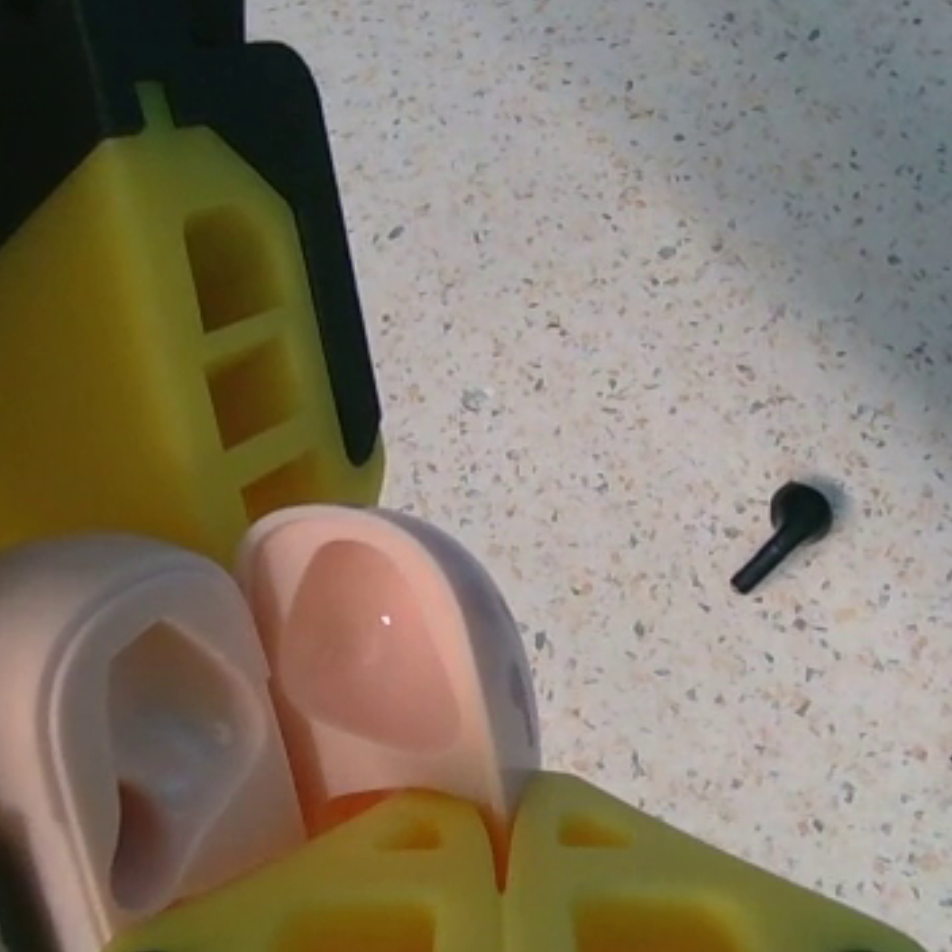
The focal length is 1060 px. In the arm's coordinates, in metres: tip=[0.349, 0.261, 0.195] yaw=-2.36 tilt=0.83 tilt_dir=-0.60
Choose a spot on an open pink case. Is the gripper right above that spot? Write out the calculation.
Open pink case: at (133, 731)
Where the gripper would land: (653, 833)
Offset right in the picture ≈ -0.023 m
Offset up in the picture ≈ 0.008 m
Picture right, in the arm's axes = (cos(yaw), sin(yaw)) = (cos(-2.36), sin(-2.36)) = (-0.710, -0.704)
Picture up, in the arm's axes = (-sin(yaw), cos(yaw)) = (0.704, -0.710)
Move = offset right × picture right + offset up × picture up = -0.023 × (-0.710, -0.704) + 0.008 × (0.704, -0.710) = (0.022, 0.011) m
Goal = tip + move = (0.349, 0.261) + (0.022, 0.011) = (0.371, 0.272) m
Length of the move = √(0.022² + 0.011²) = 0.025 m
Lined up (within 0.02 m)? 0.025 ≥ 0.02, so no
